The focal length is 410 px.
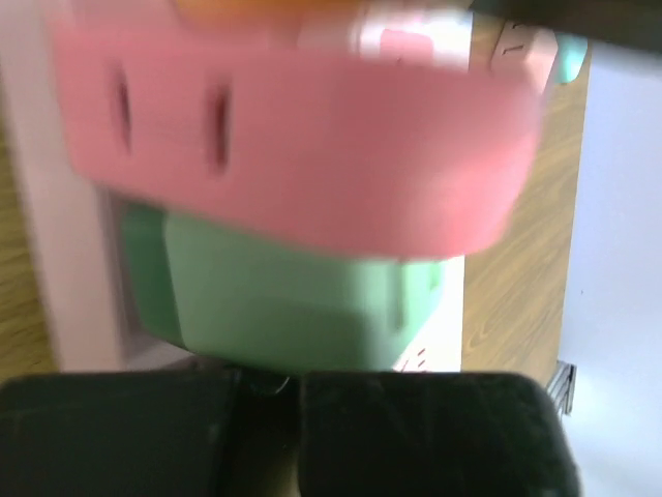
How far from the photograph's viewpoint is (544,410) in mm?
33

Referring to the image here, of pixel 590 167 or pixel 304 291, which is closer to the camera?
pixel 304 291

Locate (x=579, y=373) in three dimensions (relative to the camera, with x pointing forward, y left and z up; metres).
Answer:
(0.583, -0.358, -0.173)

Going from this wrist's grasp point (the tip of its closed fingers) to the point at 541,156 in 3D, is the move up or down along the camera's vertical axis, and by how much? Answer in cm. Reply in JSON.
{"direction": "up", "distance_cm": 10.3}

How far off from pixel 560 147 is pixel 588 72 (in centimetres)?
10.6

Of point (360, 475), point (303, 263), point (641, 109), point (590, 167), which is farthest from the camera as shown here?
point (590, 167)

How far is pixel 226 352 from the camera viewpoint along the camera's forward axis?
80 mm

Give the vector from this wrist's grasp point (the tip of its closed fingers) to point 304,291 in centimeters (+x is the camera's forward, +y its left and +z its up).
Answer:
(-8.0, -0.1, 1.0)

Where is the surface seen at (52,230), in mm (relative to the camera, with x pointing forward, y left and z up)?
(99, 70, 6)

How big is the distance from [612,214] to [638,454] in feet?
1.165

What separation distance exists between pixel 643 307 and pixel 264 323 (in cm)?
57.5

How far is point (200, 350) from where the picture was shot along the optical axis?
0.276ft

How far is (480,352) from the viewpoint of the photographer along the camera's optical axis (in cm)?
33.3

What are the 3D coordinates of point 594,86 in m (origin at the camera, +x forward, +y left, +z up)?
(0.442, -0.288, 0.185)

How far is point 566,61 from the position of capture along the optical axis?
11.59 inches

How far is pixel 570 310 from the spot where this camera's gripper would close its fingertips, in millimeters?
525

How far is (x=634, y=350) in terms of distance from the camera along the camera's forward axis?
1.700 feet

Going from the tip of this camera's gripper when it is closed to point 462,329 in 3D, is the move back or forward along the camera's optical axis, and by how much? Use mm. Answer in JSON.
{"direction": "forward", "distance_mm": 148}

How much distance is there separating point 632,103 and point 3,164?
53.7 centimetres

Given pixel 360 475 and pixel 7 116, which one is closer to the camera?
pixel 360 475

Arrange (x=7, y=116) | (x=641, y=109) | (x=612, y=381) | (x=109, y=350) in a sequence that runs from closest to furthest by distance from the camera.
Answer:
(x=7, y=116), (x=109, y=350), (x=641, y=109), (x=612, y=381)

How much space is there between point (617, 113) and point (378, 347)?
1.656 ft

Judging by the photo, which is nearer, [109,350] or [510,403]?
[510,403]

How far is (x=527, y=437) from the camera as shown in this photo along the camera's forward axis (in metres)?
0.031

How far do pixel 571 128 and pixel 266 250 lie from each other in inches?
17.56

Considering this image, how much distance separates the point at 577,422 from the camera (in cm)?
61.7

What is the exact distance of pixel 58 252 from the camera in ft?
0.331
